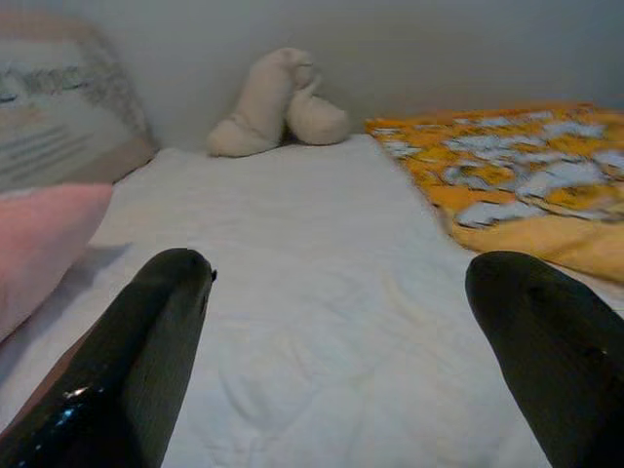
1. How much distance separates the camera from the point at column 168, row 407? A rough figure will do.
3 inches
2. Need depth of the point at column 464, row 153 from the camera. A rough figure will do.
38 inches
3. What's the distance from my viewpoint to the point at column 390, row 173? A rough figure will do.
36 inches
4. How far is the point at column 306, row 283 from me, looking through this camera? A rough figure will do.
21 inches
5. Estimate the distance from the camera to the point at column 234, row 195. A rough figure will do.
35 inches
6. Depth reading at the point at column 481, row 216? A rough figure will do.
25 inches
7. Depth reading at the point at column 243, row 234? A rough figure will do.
27 inches
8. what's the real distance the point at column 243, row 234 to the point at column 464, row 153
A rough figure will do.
24 inches
